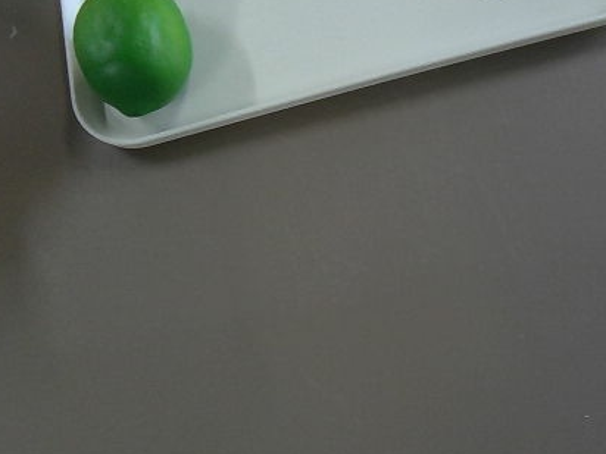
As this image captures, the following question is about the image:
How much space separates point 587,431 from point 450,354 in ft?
0.215

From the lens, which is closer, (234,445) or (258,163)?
(234,445)

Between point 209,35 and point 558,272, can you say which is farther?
point 209,35

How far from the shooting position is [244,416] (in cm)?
31.5

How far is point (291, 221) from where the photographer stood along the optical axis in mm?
336

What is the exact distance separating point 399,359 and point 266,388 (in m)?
0.062

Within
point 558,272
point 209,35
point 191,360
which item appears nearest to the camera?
point 558,272

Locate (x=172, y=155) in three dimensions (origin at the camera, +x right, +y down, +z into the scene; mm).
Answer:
(-67, -37, 360)

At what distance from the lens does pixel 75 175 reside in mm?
369

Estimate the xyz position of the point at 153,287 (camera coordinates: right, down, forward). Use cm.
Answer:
(-7.3, 3.0, 34.2)

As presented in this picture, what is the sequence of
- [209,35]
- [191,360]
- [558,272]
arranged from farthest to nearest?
[209,35], [191,360], [558,272]

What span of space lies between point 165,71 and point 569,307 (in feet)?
0.719

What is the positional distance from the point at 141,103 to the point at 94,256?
0.263 feet

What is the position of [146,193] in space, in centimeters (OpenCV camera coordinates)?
(-8.0, -1.7, 35.7)

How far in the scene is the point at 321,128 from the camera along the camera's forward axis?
0.347 metres

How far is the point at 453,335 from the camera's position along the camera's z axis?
0.305 metres

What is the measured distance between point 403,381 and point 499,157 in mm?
115

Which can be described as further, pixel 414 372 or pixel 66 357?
pixel 66 357

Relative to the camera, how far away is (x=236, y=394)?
12.56 inches

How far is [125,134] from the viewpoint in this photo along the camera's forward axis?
0.364 m

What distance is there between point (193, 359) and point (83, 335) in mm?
58

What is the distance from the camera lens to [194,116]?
1.181 feet

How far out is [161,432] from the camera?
1.055 feet
